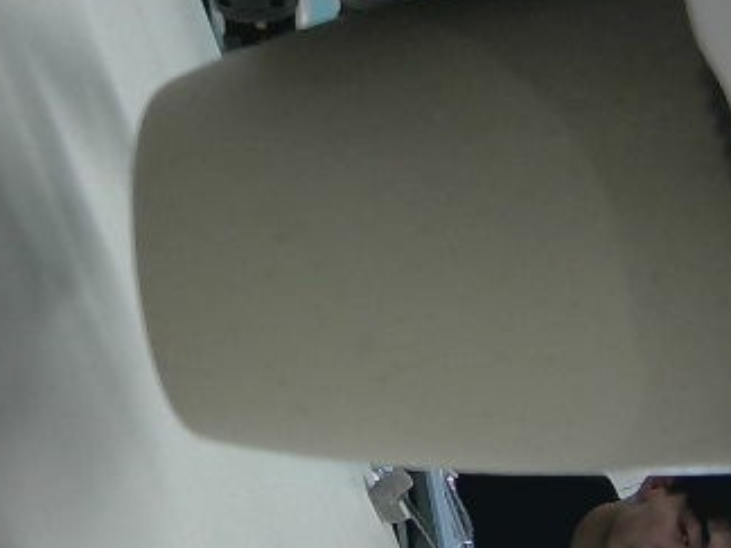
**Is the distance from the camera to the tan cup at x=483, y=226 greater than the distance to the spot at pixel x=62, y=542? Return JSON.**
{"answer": false}

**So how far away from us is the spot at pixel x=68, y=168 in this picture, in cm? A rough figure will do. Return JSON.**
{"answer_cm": 23}

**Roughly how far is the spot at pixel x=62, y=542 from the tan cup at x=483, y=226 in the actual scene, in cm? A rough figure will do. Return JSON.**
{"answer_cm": 10}

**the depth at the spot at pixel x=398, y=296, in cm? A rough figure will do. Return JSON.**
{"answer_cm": 11}

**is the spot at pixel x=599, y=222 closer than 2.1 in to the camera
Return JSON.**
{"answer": false}

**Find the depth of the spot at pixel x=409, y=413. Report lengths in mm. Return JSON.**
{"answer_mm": 116}

